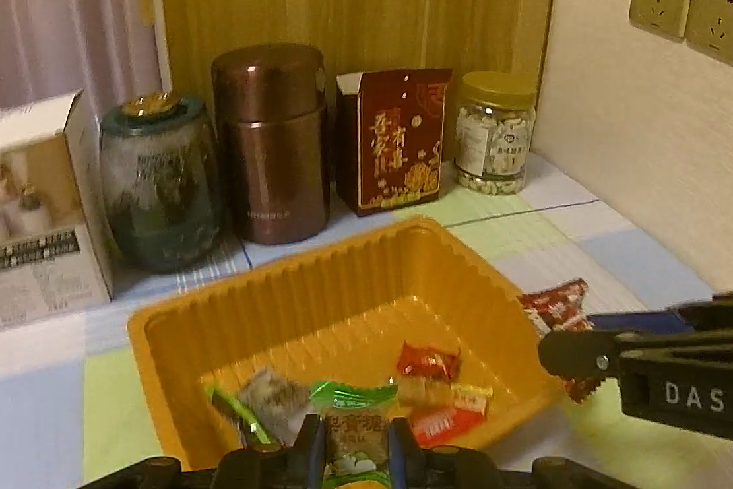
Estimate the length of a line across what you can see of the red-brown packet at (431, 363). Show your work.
True size ≈ 4.9 cm
Edge pixels: (399, 357), (459, 369)
Size in the image = √((459 − 399)² + (369 − 357)²) = 61 px
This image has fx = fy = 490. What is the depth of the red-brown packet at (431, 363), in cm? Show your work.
Distance = focal length × true size / size in the image = 490 × 4.9 / 61 = 39.4 cm
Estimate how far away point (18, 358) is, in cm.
38.5
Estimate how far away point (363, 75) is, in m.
0.444
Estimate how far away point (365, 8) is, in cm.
49.1
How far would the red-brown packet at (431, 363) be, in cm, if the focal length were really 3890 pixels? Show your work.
Distance = focal length × true size / size in the image = 3890 × 4.9 / 61 = 312.5 cm
